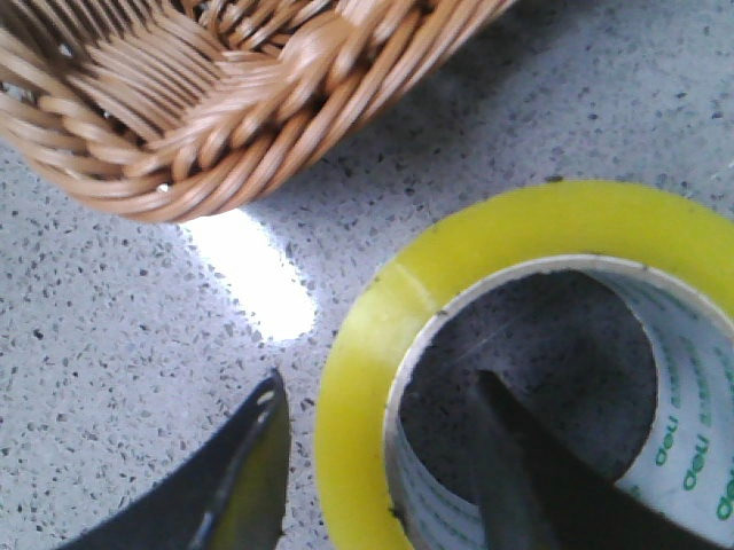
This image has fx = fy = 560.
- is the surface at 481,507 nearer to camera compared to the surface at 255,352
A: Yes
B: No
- A
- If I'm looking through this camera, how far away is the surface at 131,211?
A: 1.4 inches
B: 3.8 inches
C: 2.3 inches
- B
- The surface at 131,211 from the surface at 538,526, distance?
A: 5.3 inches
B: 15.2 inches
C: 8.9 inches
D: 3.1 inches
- D
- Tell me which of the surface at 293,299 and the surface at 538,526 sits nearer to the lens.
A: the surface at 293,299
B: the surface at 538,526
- B
